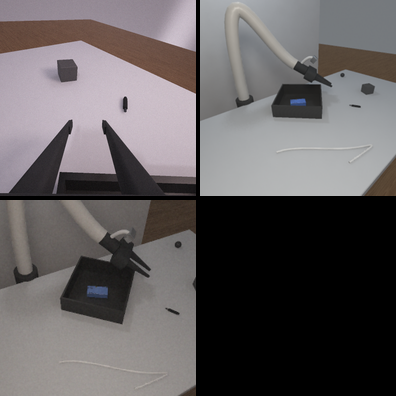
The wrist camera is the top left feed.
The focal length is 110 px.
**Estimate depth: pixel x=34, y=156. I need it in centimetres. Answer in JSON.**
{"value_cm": 16.3}

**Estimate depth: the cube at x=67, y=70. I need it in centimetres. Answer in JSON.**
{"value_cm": 28.9}

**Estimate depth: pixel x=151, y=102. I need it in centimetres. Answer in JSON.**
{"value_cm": 31.3}

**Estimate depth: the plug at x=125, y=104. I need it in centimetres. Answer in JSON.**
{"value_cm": 27.4}

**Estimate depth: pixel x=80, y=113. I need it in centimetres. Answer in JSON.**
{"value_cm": 24.0}

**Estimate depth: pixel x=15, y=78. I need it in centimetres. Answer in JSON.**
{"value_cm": 28.4}

